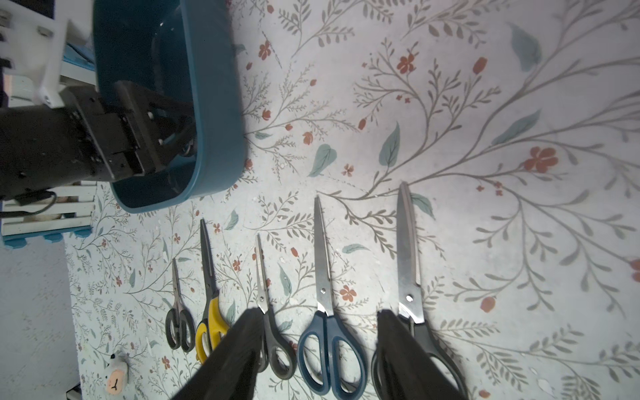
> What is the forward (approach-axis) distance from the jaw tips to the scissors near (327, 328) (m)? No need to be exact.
Approx. 0.07m.
